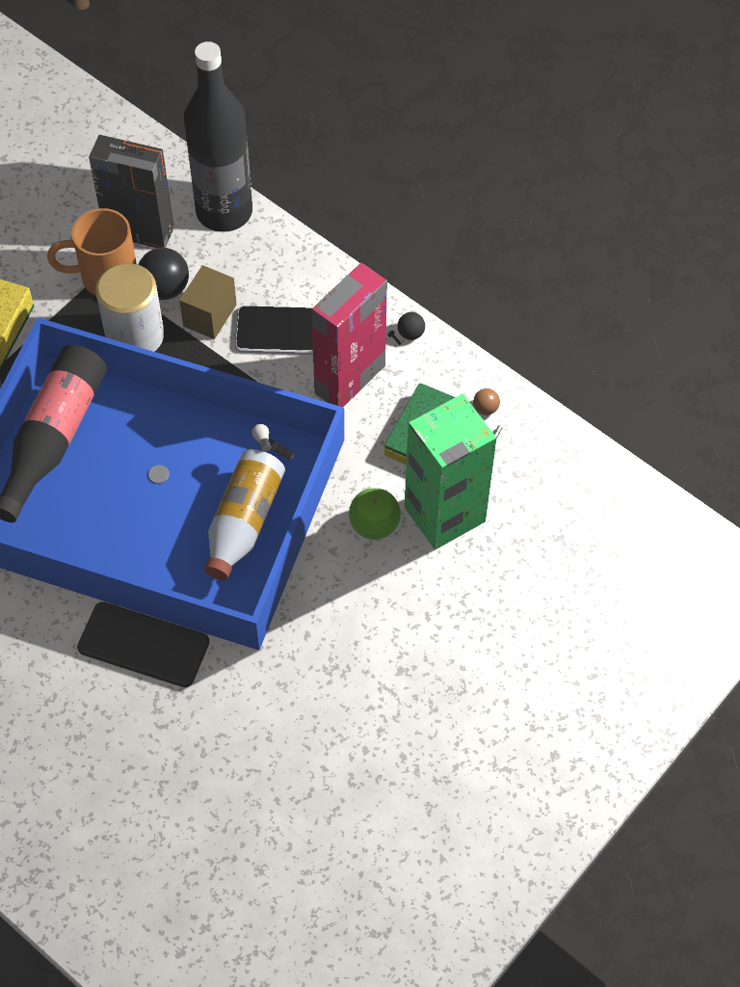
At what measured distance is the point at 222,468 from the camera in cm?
220.7

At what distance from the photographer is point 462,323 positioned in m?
3.11

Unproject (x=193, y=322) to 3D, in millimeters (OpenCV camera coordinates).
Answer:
(-224, -217, 2291)

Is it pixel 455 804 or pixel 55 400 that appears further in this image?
pixel 55 400

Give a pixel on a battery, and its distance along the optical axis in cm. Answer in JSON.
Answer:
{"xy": [281, 449], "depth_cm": 220.8}

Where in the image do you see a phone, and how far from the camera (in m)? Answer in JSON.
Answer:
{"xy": [144, 644], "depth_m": 2.089}

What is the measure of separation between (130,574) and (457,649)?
1.297ft

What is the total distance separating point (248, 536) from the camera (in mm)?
2111

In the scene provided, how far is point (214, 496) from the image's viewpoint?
2188 millimetres

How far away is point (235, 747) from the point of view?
2.04 meters

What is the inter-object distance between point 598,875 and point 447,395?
2.716ft

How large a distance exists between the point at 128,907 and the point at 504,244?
1604 mm

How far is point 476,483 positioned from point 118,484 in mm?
445

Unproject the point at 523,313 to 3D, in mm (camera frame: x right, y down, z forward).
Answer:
(265, -310, 3119)

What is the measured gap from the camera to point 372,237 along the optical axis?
3.19m

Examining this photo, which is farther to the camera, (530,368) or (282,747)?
(530,368)

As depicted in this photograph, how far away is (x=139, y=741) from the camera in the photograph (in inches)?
80.32

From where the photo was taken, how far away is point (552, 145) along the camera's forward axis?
10.822 ft

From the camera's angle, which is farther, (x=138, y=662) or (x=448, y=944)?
(x=138, y=662)
